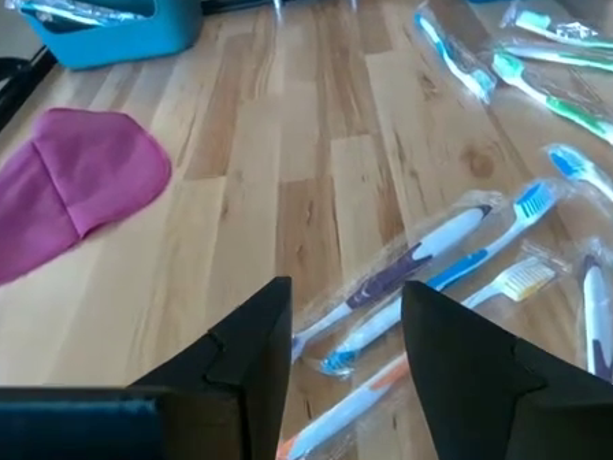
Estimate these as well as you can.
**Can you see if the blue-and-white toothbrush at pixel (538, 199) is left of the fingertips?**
nope

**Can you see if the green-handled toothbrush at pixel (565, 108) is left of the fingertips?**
nope

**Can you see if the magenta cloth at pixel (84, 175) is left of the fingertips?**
yep

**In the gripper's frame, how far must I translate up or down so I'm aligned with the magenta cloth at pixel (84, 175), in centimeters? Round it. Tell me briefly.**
You'd move 3 centimeters down.

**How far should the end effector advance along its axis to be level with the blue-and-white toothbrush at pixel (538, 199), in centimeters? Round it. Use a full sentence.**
Measured along the approach axis, the fingertips are short of the blue-and-white toothbrush at pixel (538, 199) by 17 centimeters.

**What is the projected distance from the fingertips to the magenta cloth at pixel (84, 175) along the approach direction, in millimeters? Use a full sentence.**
The along-axis distance from the fingertips to the magenta cloth at pixel (84, 175) works out to 283 millimeters.

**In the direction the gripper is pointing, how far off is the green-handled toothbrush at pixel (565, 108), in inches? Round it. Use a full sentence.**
For the fingertips to be even with the green-handled toothbrush at pixel (565, 108), the arm must advance 10 inches.

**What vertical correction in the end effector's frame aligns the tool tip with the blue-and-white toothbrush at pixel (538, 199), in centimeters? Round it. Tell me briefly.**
The gripper should go 2 centimeters down.

